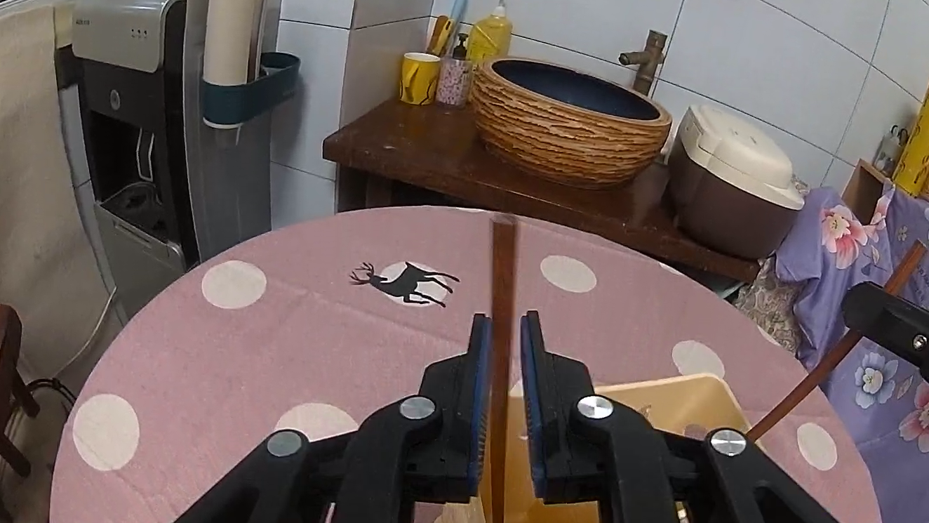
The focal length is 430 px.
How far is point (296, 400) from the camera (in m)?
0.285
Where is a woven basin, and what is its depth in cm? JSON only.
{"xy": [569, 126], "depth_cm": 63.9}
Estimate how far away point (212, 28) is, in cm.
44.6
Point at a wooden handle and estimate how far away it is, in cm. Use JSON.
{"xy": [760, 430], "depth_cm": 16.1}
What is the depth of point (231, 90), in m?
0.500
